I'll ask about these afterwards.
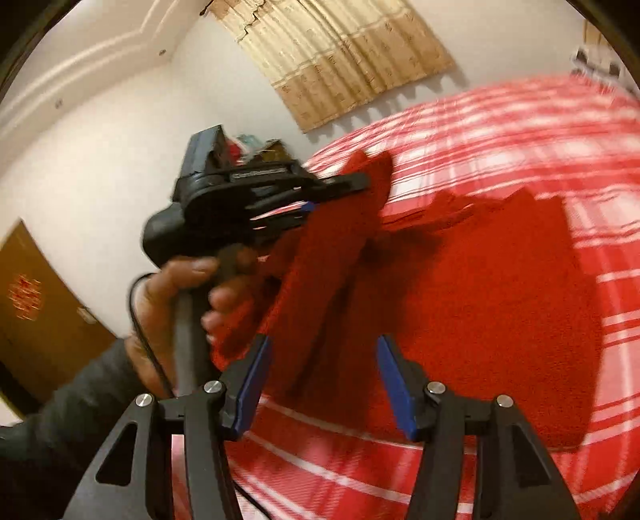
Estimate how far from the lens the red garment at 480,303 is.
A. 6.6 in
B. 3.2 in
A.
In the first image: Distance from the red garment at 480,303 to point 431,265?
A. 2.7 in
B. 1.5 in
A.
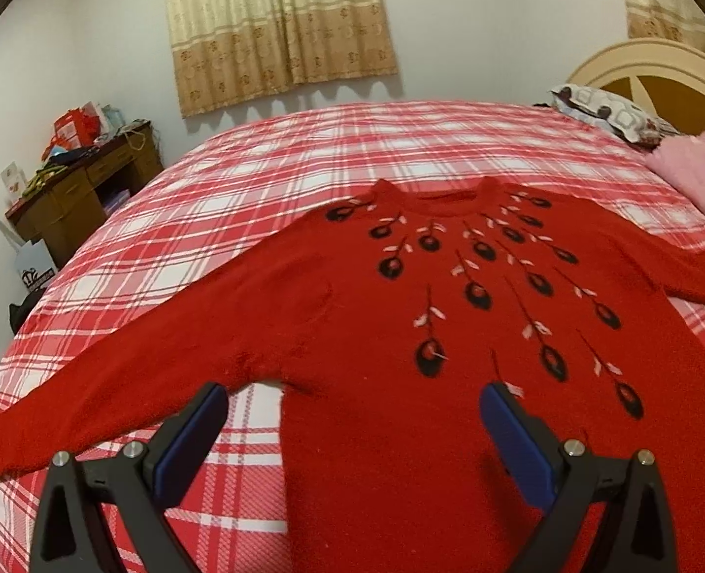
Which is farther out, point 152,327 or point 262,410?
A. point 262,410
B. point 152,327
B.
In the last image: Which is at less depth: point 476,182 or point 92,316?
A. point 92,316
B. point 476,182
A.
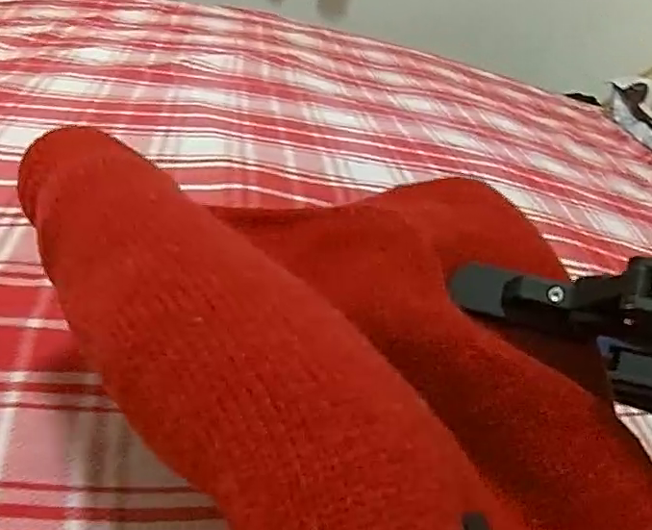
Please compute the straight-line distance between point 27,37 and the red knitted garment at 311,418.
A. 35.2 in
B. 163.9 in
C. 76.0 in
A.
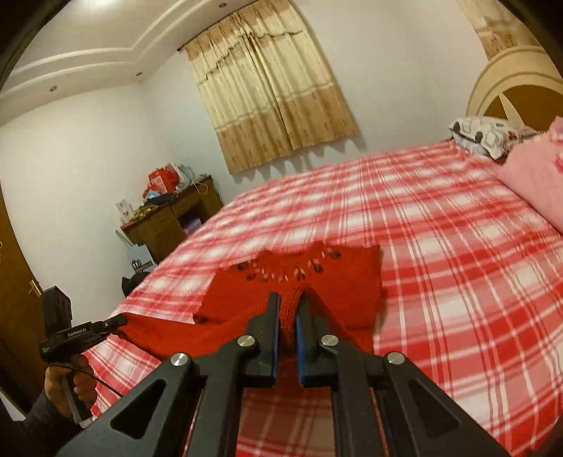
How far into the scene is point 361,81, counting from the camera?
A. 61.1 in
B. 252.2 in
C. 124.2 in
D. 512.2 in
A.
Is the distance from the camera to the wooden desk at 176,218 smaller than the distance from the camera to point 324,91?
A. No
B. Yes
A.
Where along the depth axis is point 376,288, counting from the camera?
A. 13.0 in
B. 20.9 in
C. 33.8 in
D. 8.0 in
A.
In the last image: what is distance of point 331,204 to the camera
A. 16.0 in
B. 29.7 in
B.
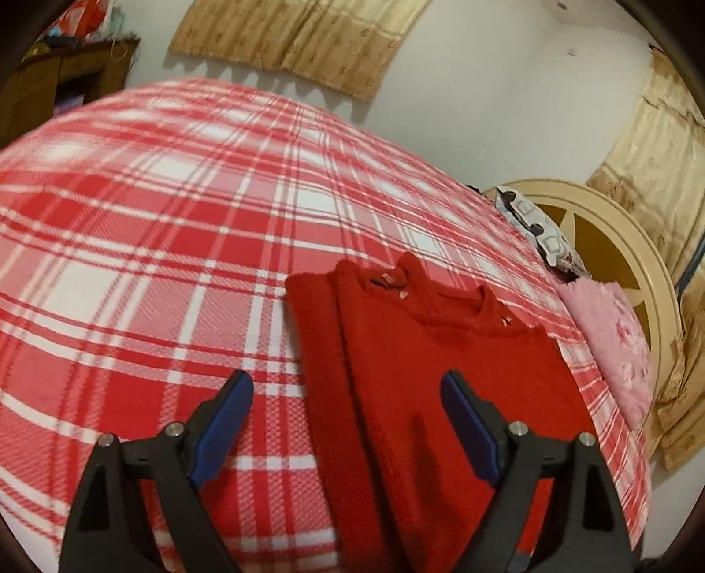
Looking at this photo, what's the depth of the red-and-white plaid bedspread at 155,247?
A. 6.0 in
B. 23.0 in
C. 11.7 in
A.
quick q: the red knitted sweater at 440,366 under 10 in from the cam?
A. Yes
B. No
A.
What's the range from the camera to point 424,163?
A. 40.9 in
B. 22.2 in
A.
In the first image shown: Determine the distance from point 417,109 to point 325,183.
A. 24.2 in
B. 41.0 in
B.
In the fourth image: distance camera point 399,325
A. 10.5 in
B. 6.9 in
A.
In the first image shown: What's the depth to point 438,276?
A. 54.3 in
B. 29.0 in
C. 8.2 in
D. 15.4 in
C.
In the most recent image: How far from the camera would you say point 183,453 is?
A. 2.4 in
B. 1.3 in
A.
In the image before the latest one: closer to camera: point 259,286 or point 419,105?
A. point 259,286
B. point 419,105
A.
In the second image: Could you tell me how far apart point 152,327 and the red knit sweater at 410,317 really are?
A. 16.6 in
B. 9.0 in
B.
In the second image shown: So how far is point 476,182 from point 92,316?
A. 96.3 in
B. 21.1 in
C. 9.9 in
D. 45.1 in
B.
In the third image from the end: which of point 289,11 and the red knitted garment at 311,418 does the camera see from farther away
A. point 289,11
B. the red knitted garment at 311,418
A.
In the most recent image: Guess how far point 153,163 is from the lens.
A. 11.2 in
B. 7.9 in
B.
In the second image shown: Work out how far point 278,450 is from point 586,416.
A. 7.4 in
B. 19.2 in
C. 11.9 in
A.
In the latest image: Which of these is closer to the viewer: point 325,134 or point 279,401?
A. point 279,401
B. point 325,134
A.
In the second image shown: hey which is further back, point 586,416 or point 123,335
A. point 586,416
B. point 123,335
B.
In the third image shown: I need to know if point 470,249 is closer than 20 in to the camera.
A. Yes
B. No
A.
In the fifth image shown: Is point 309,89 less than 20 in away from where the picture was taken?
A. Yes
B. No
B.
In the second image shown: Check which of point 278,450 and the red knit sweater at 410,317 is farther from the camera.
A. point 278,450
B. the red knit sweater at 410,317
B.
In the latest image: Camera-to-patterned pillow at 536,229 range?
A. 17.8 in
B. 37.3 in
B.
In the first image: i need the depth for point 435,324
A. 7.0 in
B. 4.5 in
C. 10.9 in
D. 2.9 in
A.
